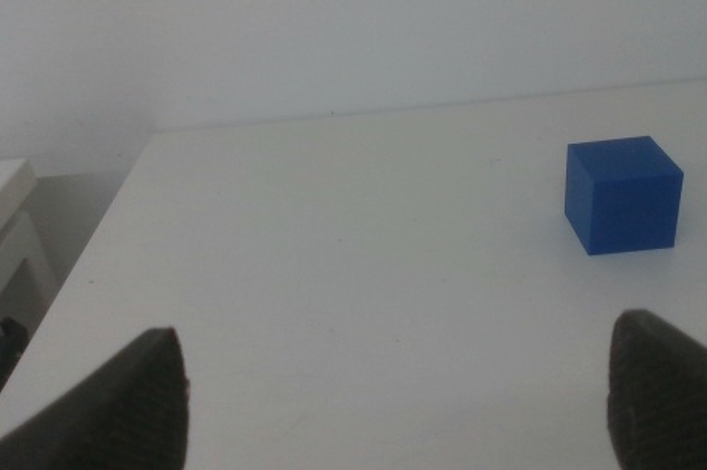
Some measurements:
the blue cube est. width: 6.7 cm
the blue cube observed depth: 38.2 cm
